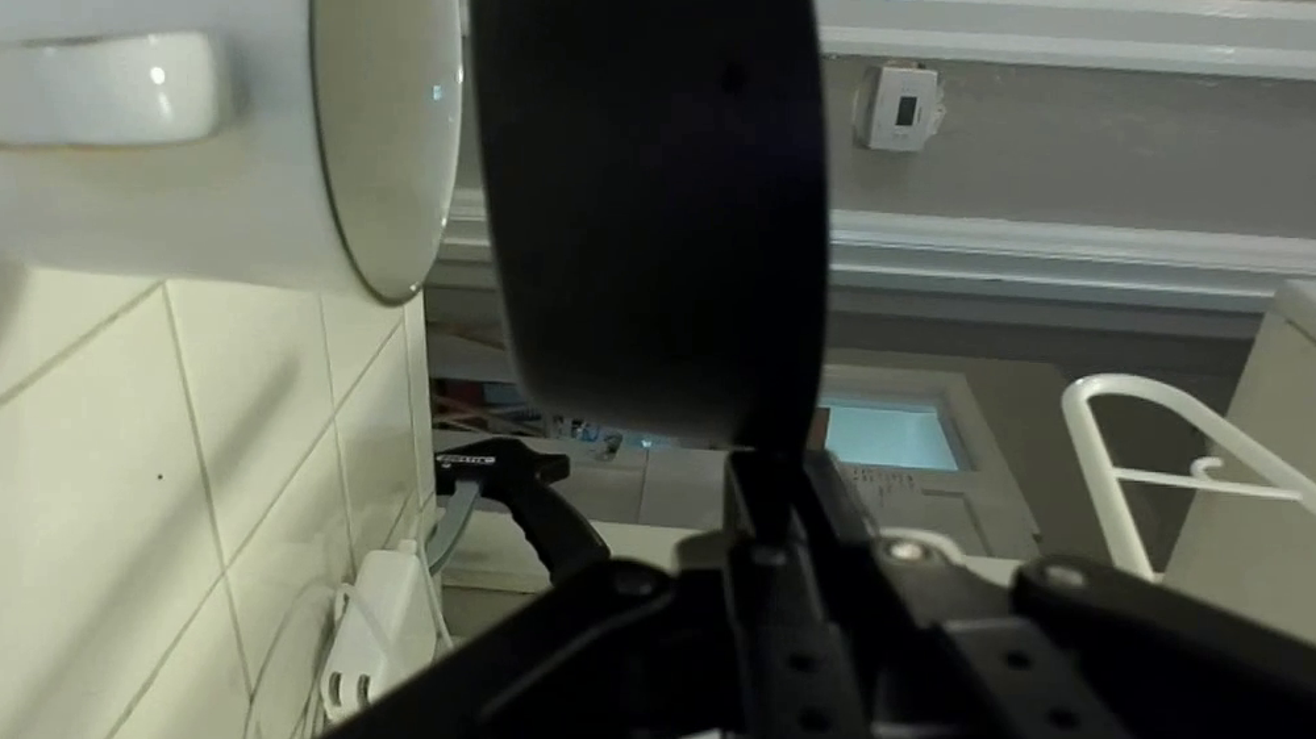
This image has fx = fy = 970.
The white plug box at (x=898, y=105) has a depth from the camera of 1.5 m.
